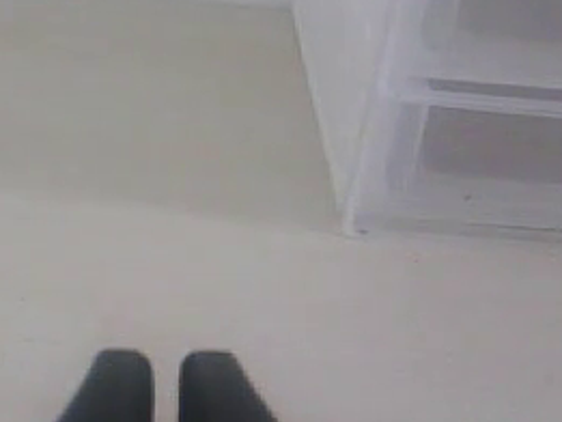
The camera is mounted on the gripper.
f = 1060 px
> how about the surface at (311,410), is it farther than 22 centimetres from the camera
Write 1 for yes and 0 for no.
1
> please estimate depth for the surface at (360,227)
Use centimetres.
50.4 centimetres, roughly.
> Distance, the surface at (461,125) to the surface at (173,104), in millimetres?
Close to 170 millimetres.
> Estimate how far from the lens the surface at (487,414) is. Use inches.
Around 16.6 inches.
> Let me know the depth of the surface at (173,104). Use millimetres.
Roughly 576 millimetres from the viewpoint.
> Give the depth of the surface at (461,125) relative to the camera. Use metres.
Somewhere near 0.479 metres.
